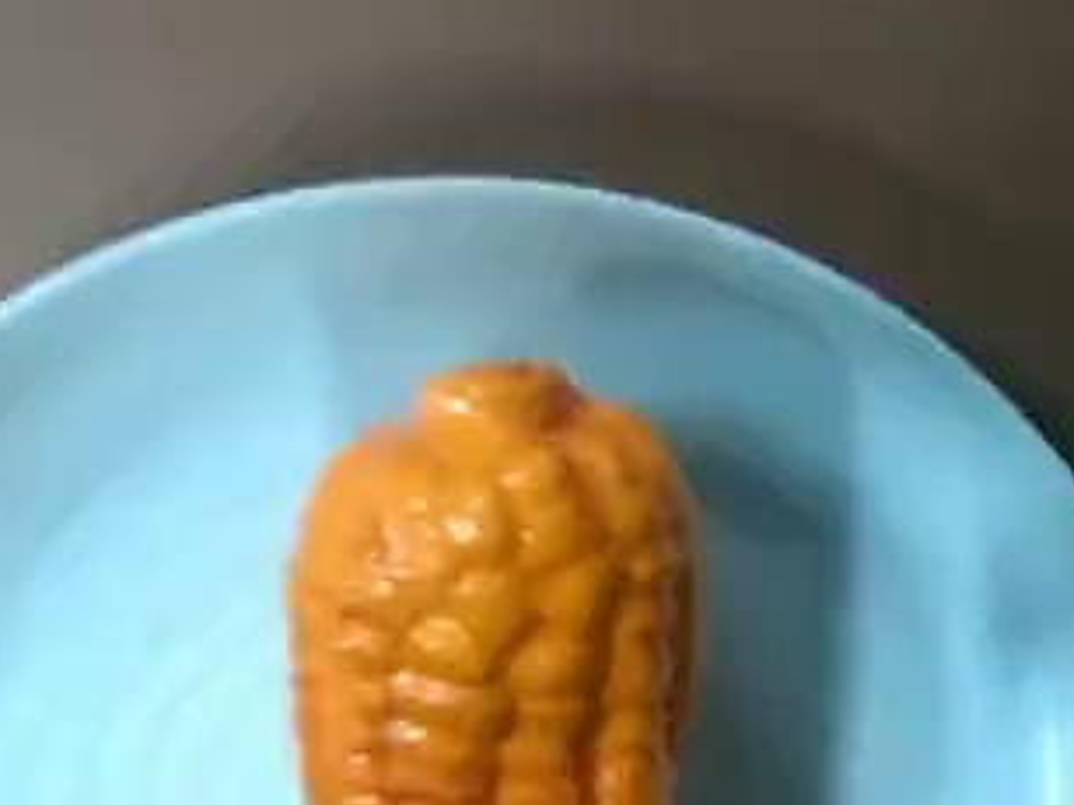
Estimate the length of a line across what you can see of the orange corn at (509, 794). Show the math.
True size ≈ 3.7 cm
Endpoints: (306, 794), (666, 794)
Apparent size = 666 - 306 = 360 px
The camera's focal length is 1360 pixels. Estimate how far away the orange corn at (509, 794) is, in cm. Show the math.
Depth = focal length · true size / apparent size = 1360 · 3.7 / 360 = 14.0 cm
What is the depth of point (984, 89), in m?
0.171
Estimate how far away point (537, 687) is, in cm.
13.1
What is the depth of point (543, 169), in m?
0.168
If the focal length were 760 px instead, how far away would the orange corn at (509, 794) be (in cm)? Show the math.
Depth = focal length · true size / apparent size = 760 · 3.7 / 360 = 7.8 cm
